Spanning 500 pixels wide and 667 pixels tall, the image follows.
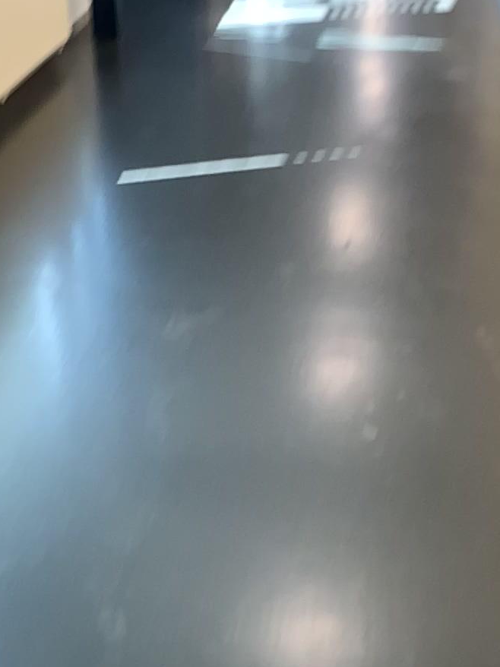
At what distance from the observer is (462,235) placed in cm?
414

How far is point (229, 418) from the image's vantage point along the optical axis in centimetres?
306

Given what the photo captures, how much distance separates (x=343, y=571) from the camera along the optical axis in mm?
2508

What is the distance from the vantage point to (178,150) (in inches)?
195

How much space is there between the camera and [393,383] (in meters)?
3.21

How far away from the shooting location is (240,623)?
237cm

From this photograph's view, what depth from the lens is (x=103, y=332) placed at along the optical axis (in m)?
3.49

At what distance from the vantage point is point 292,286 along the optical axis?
3765 mm
